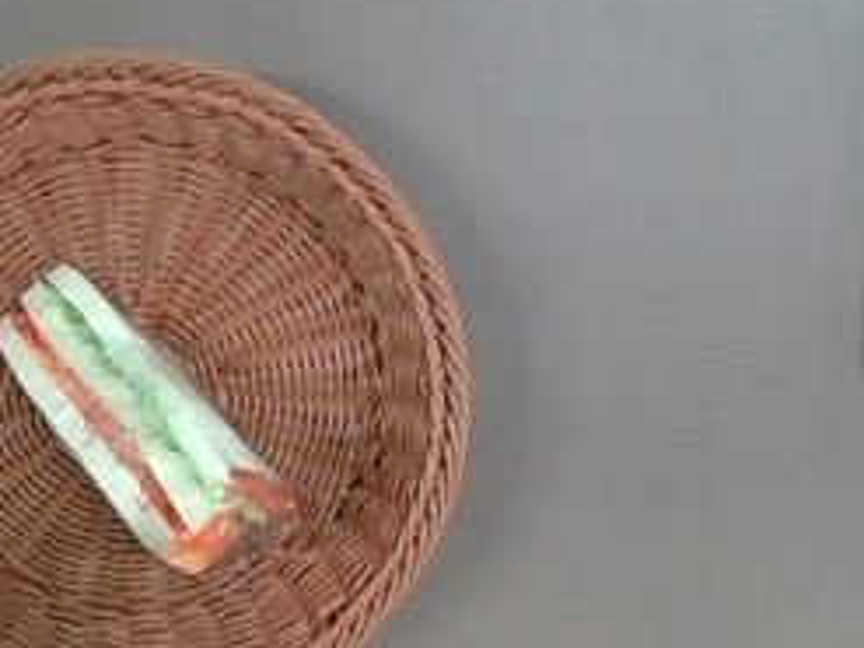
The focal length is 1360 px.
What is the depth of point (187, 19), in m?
0.605
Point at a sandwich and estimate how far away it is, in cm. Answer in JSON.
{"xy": [145, 422], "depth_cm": 53.9}
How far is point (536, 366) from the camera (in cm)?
62.6
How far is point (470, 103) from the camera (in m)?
0.607
